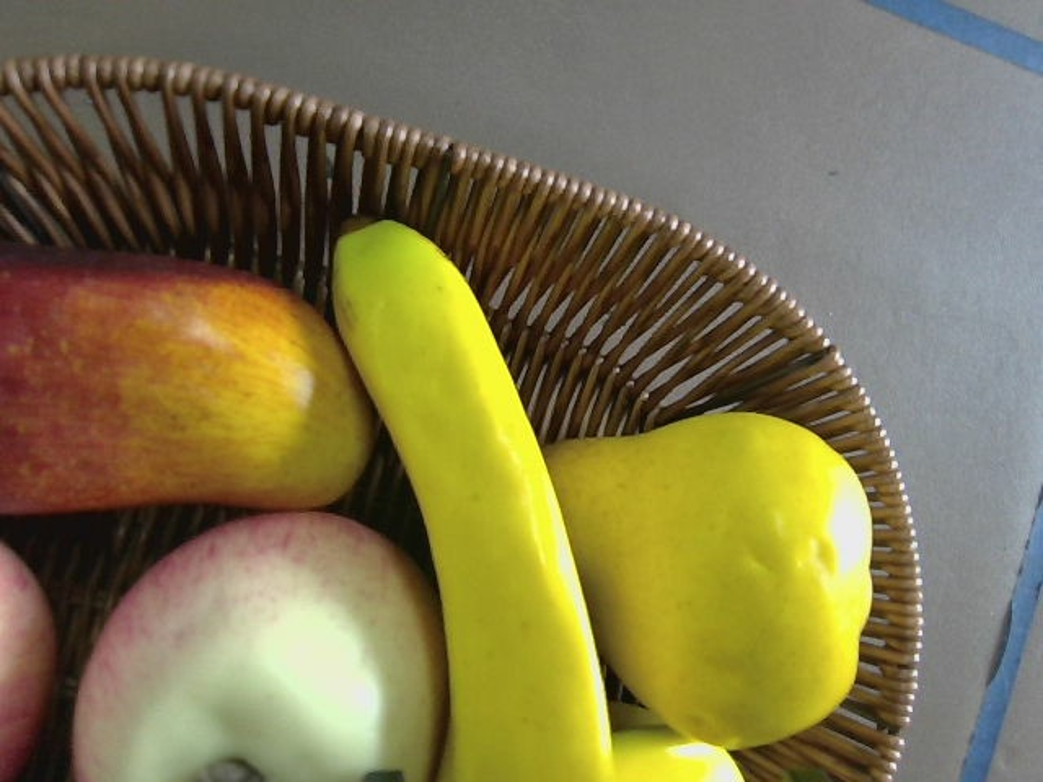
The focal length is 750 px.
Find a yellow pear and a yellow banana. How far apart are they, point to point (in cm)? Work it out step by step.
Yellow pear: at (722, 528), depth ≈ 15.5 cm
Yellow banana: at (527, 691), depth ≈ 13.8 cm
Difference in the image plane ≈ 4.8 cm
Depth difference = 15.5 - 13.8 = 1.7 cm
Distance = √(difference in the image plane² + depth difference²) = √(4.8² + 1.7²) = 5.1 cm
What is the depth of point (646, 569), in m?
0.158
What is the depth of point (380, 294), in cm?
15.9
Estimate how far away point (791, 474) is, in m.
0.161
